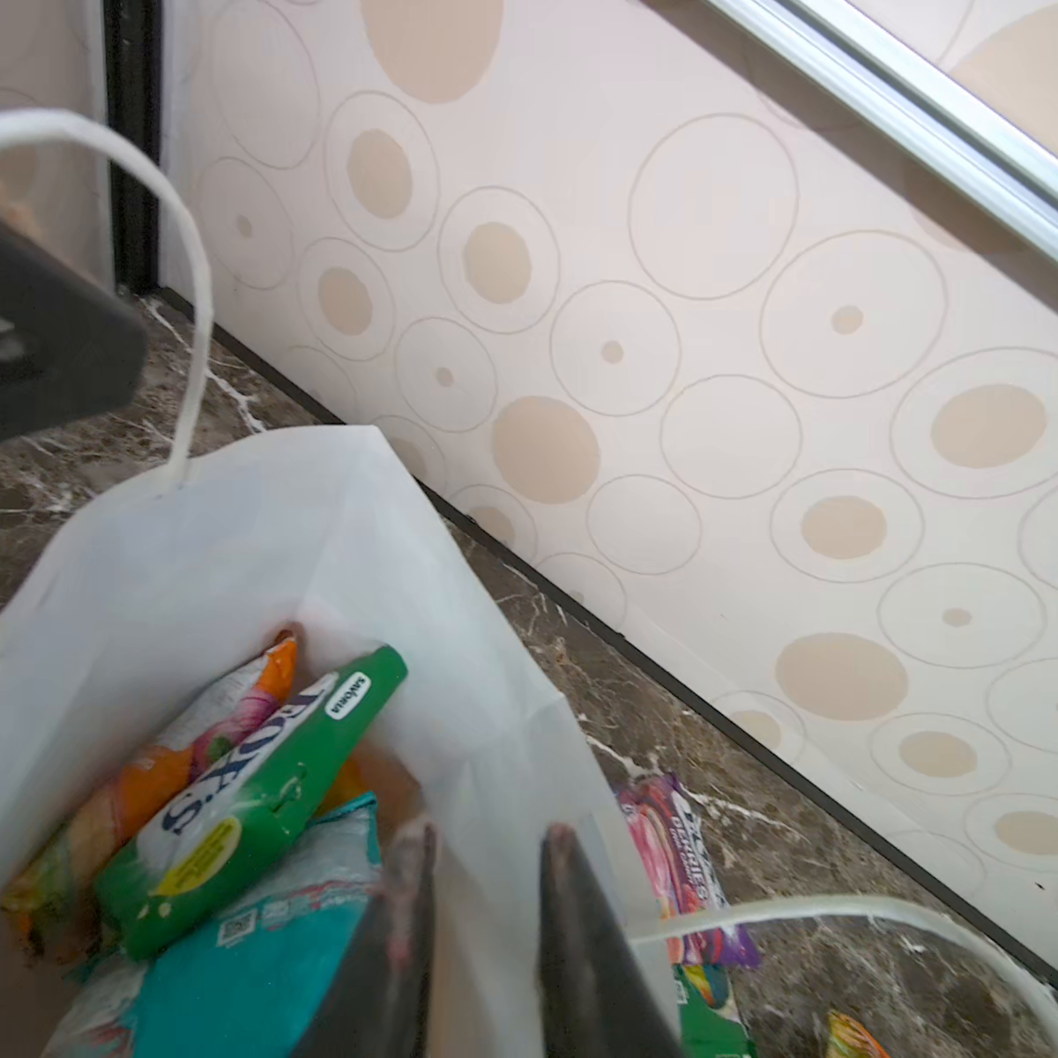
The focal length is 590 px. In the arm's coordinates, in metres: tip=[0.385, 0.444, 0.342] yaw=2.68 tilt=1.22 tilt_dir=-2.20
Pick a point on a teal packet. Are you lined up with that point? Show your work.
Teal packet: pixel (264, 972)
Going straight down, the gripper lands at: (242, 1013)
Offset right in the image ~ -0.014 m (measured parallel to the ground, though from here the point appears right of the landing spot)
Offset up in the image ~ -0.001 m
Image right, in the arm's axes = (cos(yaw), sin(yaw)) = (cos(2.68), sin(2.68)) = (-0.895, 0.445)
Image up, in the arm's axes = (-sin(yaw), cos(yaw)) = (-0.445, -0.895)
Move = offset right * image right + offset up * image up = -0.014 * (-0.895, 0.445) + (-0.001) * (-0.445, -0.895) = (0.013, -0.005) m
New position = tip + move = (0.385, 0.444) + (0.013, -0.005) = (0.398, 0.439) m
Distance to move = sqrt(0.013**2 + (-0.005)**2) = 0.014 m
Lined up (within 0.02 m)? 0.014 < 0.02, so yes
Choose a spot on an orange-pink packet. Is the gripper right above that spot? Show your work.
Orange-pink packet: pixel (154, 786)
Going straight down, the gripper lands at: (242, 1013)
Offset right in the image ~ -0.067 m
Offset up in the image ~ 0.064 m
Image right, in the arm's axes = (cos(yaw), sin(yaw)) = (cos(2.68), sin(2.68)) = (-0.895, 0.445)
Image up, in the arm's axes = (-sin(yaw), cos(yaw)) = (-0.445, -0.895)
Move = offset right * image right + offset up * image up = -0.067 * (-0.895, 0.445) + 0.064 * (-0.445, -0.895) = (0.031, -0.087) m
New position = tip + move = (0.385, 0.444) + (0.031, -0.087) = (0.416, 0.357) m
Distance to move = sqrt(0.031**2 + (-0.087)**2) = 0.092 m
Lined up (within 0.02 m)? 0.092 >= 0.02, so no
